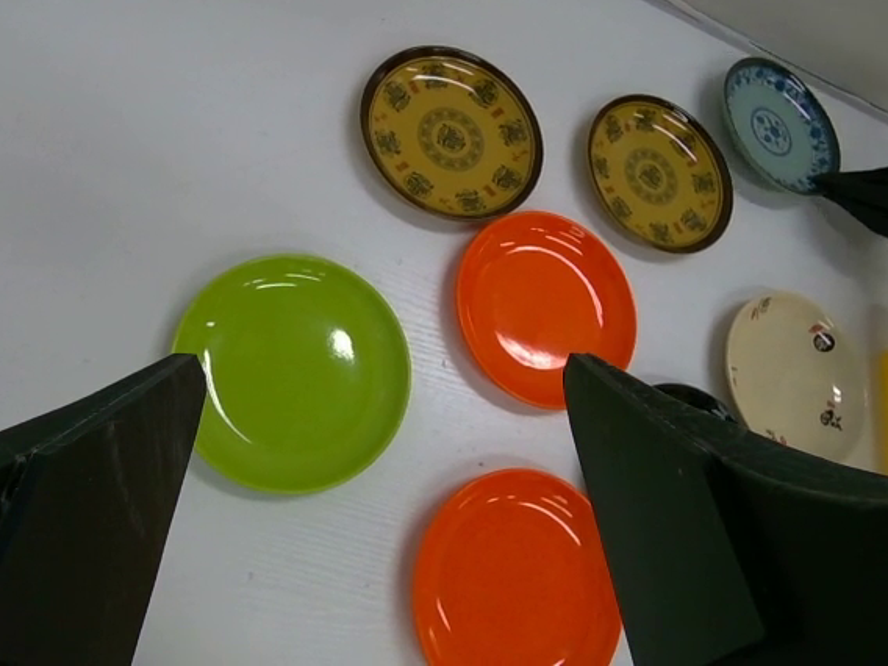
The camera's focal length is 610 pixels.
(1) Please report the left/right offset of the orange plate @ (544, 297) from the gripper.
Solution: 113 millimeters right
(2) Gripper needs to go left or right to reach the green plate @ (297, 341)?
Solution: left
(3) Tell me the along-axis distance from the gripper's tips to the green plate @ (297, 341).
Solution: 146 millimeters
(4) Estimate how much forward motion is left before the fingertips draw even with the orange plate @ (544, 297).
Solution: 211 millimeters
